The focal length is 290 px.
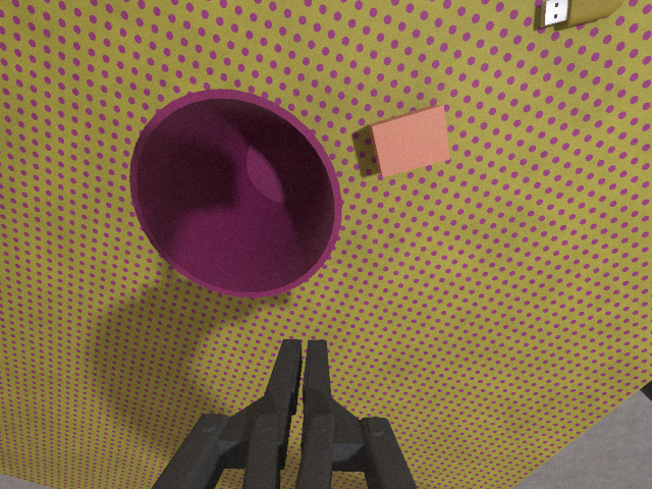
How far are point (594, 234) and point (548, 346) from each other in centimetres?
11.4

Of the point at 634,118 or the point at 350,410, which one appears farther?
the point at 350,410

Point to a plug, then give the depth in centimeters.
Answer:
(576, 11), 16.3 centimeters

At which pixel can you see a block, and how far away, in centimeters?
(410, 141), 17.6 centimeters

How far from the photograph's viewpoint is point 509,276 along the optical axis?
24.5 centimetres

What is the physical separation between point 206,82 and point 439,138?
6.24 inches

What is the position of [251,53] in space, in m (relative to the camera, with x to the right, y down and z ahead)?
(-0.049, -0.124, 0.190)

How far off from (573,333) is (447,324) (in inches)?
4.43

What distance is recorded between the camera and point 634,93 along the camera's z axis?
0.610ft

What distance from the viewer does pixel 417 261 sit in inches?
9.63

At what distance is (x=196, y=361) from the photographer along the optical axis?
1.015 feet

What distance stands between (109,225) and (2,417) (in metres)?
0.352

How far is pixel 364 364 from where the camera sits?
296 mm

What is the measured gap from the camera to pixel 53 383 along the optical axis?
1.113ft

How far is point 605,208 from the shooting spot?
21.7 cm

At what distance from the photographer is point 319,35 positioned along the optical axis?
0.184 m

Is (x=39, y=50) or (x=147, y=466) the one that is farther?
(x=147, y=466)

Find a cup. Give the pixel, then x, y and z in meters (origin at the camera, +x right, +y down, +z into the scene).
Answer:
(235, 193), at (-0.061, -0.035, 0.197)

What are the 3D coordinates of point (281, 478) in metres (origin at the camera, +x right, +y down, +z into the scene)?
(-0.059, 0.313, 0.391)

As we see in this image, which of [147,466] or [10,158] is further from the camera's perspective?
[147,466]
